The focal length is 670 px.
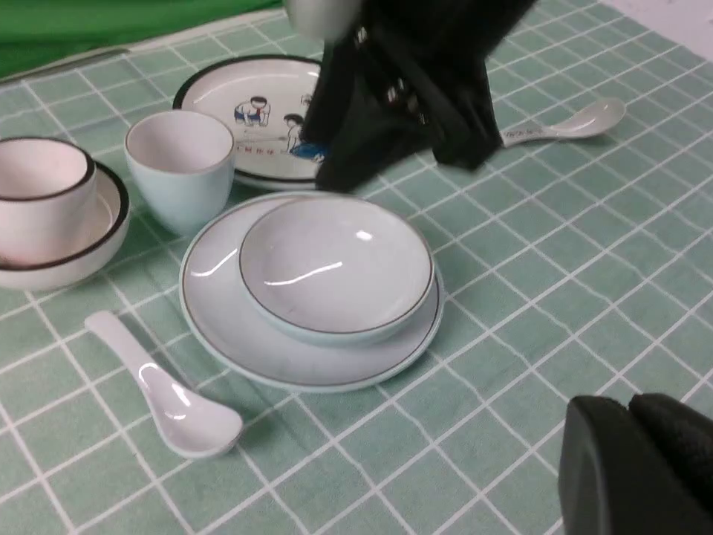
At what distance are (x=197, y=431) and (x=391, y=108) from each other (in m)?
0.217

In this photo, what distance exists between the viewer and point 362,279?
0.485 meters

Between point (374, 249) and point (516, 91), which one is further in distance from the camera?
point (516, 91)

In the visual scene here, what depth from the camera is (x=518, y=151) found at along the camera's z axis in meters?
0.624

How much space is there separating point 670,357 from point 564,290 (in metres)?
0.086

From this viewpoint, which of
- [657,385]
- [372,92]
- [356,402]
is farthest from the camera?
[657,385]

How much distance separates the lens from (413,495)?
386 millimetres

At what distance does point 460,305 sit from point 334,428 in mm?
139

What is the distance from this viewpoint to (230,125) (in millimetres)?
590

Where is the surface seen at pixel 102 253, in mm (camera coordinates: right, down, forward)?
(-159, -9, 423)

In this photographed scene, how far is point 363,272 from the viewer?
1.606 feet

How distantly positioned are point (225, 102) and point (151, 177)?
7.46 inches

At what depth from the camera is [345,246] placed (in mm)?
502

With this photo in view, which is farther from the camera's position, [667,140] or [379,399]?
[667,140]

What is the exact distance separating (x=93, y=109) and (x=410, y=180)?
0.931 ft

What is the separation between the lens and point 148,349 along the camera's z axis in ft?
1.411

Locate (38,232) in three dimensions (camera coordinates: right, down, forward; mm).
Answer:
(-190, -21, 404)

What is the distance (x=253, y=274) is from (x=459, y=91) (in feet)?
0.766

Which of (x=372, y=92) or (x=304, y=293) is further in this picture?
(x=304, y=293)

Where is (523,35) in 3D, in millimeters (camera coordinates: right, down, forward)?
(192, -268, 779)

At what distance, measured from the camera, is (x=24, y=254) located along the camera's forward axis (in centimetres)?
41.5

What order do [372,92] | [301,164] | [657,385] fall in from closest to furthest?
1. [372,92]
2. [657,385]
3. [301,164]

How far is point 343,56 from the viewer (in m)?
0.295
